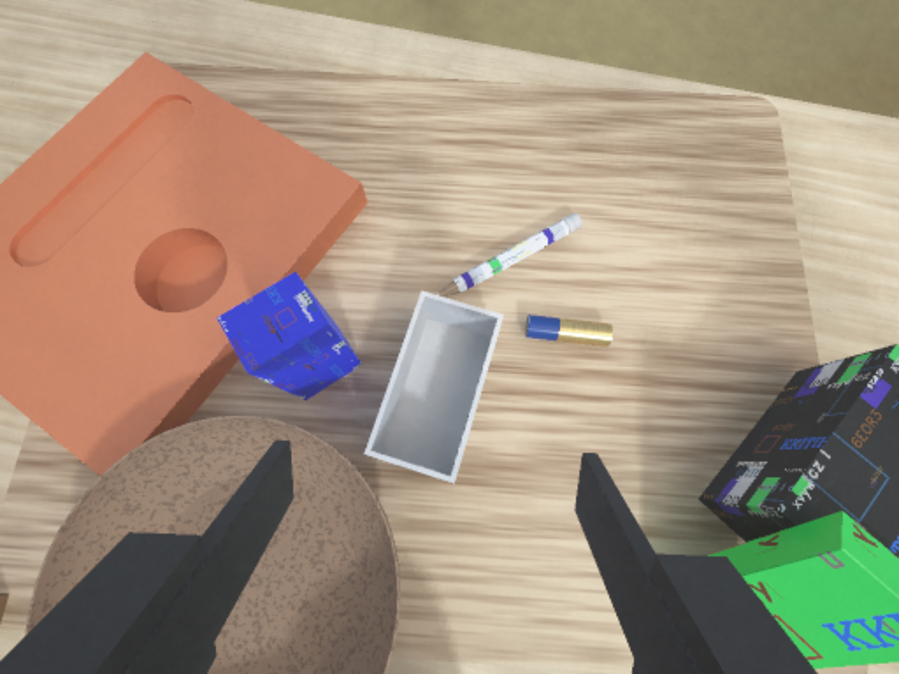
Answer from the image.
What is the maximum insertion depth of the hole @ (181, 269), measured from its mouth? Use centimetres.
2.2 centimeters

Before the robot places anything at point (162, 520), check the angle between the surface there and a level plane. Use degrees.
35 degrees

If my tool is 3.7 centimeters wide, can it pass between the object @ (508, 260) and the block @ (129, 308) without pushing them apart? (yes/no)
yes

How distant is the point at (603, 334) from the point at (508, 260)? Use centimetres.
7.3 centimeters

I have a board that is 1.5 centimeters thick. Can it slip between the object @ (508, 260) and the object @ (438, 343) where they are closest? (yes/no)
no

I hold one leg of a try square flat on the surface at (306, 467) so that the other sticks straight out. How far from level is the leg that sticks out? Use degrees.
51 degrees

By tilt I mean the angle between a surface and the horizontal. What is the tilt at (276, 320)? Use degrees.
0 degrees

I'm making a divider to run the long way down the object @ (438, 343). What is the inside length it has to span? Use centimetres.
8.5 centimeters

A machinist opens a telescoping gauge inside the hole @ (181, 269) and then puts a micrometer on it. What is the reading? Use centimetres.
5.5 centimeters

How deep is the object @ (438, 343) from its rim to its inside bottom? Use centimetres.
3.9 centimeters

